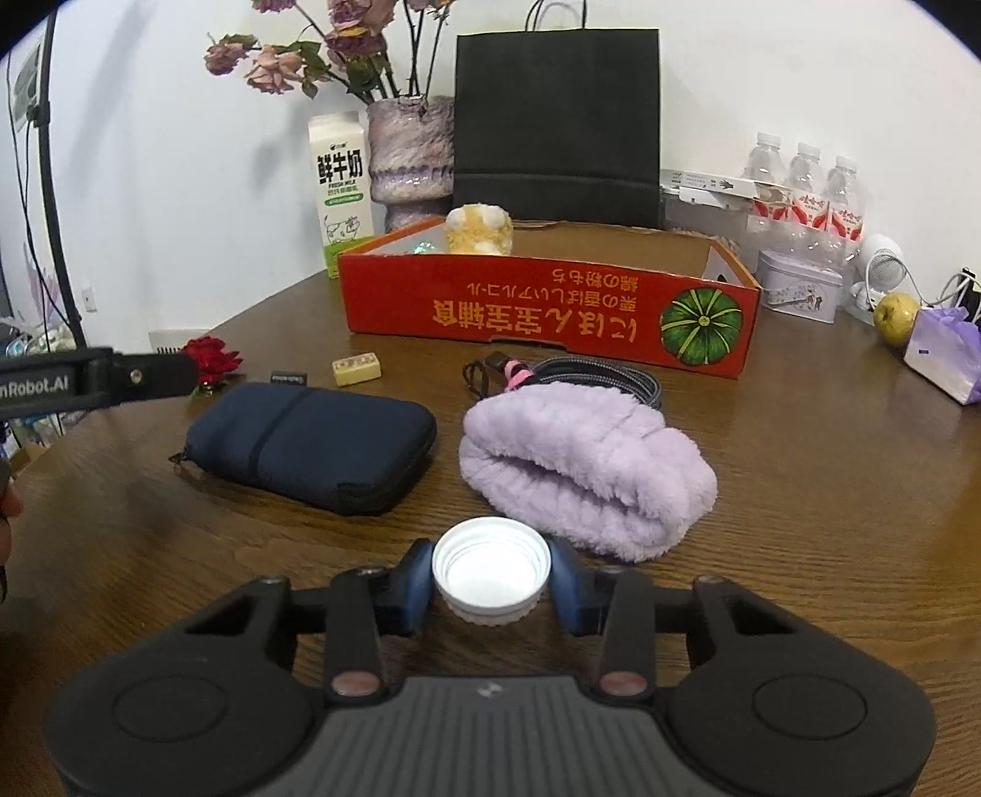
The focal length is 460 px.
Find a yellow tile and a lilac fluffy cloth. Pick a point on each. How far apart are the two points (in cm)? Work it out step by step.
Yellow tile: at (357, 370), depth ≈ 29.2 cm
Lilac fluffy cloth: at (582, 472), depth ≈ 15.7 cm
Offset in the image plane ≈ 13.5 cm
Depth offset = 29.2 − 15.7 = 13.5 cm
Distance = √(offset in the image plane² + depth offset²) = √(13.5² + 13.5²) = 19.1 cm
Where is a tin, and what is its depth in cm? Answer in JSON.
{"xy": [797, 294], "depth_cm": 42.1}
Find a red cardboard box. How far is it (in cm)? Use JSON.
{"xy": [552, 319], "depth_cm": 31.3}
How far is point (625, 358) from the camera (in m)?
0.313
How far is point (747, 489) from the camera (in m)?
0.201
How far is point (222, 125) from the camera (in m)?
0.611
